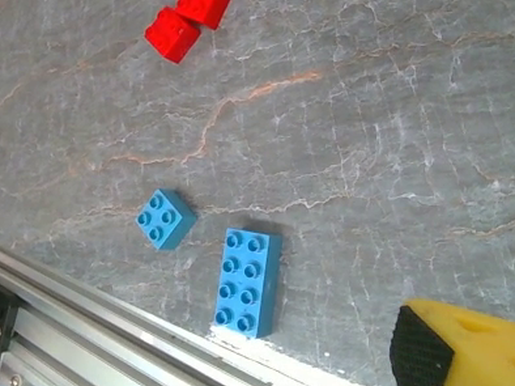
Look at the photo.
(1) Cutting a strip off one side of this photo to lose the small blue lego at <165, 219> but keep the long blue lego at <246, 280>, which side should I cut, left or right?
(A) right
(B) left
Solution: B
(2) After the long blue lego at <246, 280> and the small blue lego at <165, 219> trade places, the small blue lego at <165, 219> ends up on which side of where it started in the image, left or right?
(A) right
(B) left
Solution: A
(3) Taking image rows numbered from the top, is the row of the long blue lego at <246, 280> minus the row of the small blue lego at <165, 219> positive or negative?
(A) negative
(B) positive
Solution: B
